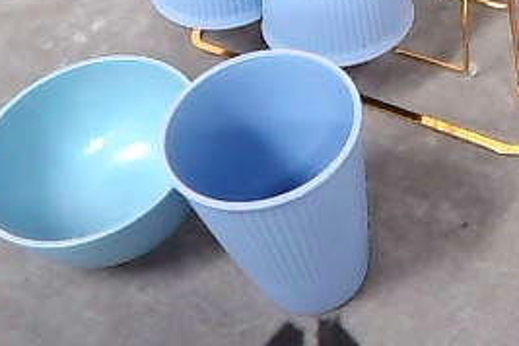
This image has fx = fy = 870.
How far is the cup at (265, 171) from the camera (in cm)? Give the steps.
Actual span ≈ 11.3 cm
Edges: (259, 53), (272, 302)
Apparent span = √((272 - 259)² + (302 - 53)²) = 249 px
Depth = focal length × actual span / apparent span = 870 × 11.3 / 249 = 39.5 cm
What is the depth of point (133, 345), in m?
0.419
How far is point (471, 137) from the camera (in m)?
0.453
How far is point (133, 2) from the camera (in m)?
0.585
